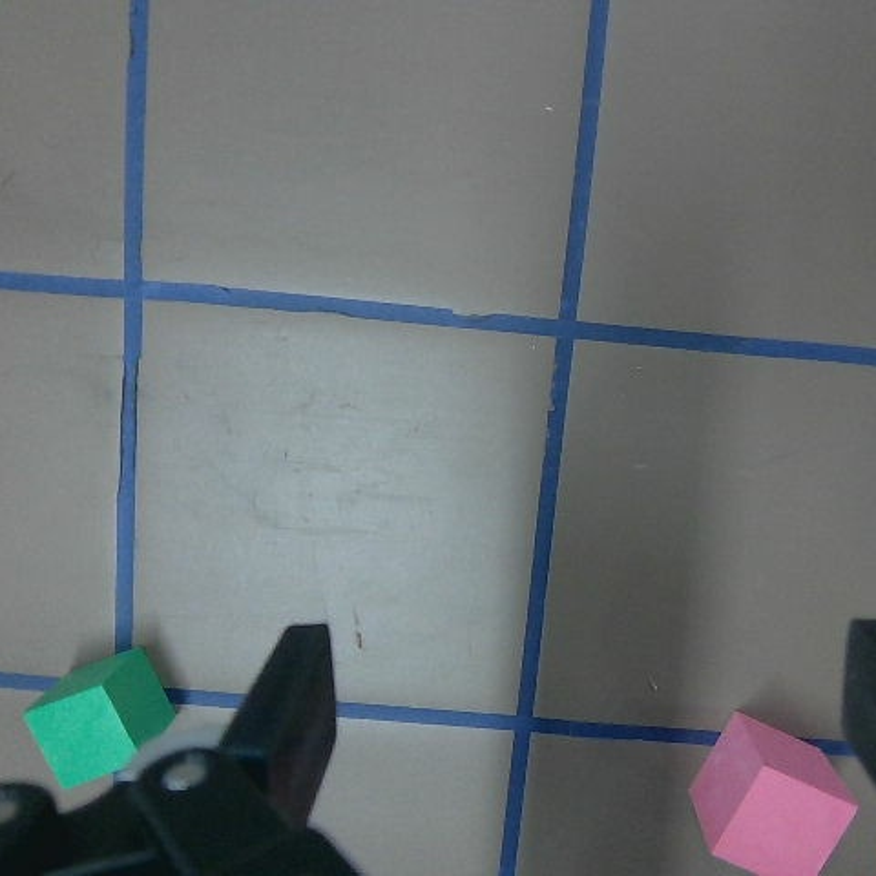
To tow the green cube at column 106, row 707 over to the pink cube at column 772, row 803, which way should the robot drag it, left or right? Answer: Right
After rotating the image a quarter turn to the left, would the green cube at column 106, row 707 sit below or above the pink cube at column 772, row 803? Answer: Below
